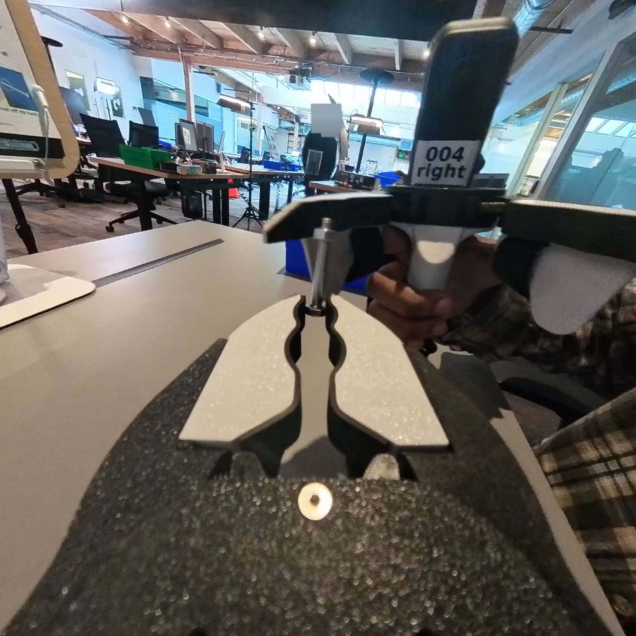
how about the silver nut at (323, 235), is it farther than 58 millimeters from the camera
(yes/no)
Yes.
Quick one: depth of pixel (550, 65)? A rough figure will do.
3909 millimeters.
How far back from the lens is the grey table at (137, 327)? A rough figure will do.
331 millimeters.
what depth is pixel (254, 18) at
A rough figure will do.
3534 millimeters.
How far is the silver nut at (323, 235) from the grey table at (137, 327)? A rough figure will do.
315 millimeters.
What's the distance to pixel (484, 328) from the camera position? A rough figure will do.
250 millimeters.
Compute the depth of pixel (81, 324) in camera coordinates. A rough figure will do.
320 millimeters.
How far are pixel (635, 556) and pixel (254, 18) from each other? A rough figure will do.
5435 millimeters.
